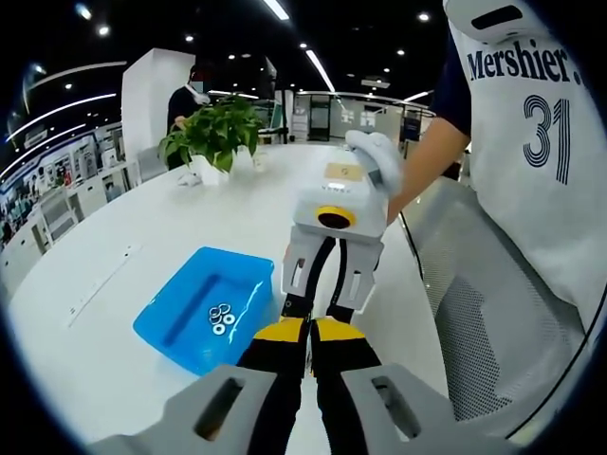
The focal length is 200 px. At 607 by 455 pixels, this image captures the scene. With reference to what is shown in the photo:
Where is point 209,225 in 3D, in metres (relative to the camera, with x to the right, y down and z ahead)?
(-0.228, -0.006, 0.432)

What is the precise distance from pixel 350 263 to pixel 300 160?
982mm

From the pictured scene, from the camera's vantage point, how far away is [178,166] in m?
1.14

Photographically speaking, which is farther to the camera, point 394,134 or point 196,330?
point 394,134

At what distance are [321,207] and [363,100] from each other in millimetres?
6593

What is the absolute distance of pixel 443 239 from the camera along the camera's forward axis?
1.018 feet

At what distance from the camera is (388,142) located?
0.14 meters

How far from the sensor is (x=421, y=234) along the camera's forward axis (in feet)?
1.20

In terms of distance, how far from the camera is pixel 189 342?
7.15 inches

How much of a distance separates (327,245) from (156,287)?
28.8 centimetres

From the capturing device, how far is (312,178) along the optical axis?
0.439 feet

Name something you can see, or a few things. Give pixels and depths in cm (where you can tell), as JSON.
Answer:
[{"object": "blue container", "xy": [162, 337], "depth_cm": 17.2}, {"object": "power strip", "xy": [99, 284]}, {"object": "white table", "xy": [247, 213], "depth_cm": 48.3}, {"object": "potted plant", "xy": [213, 133], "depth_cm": 53.0}]

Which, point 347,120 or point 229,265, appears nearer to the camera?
point 229,265

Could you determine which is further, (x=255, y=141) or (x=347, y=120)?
(x=347, y=120)

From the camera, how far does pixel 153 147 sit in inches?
66.58

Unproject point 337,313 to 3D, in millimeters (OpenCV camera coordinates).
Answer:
(27, 73, 158)

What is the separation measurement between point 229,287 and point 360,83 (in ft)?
20.42

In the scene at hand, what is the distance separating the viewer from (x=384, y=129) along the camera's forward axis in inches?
210.22
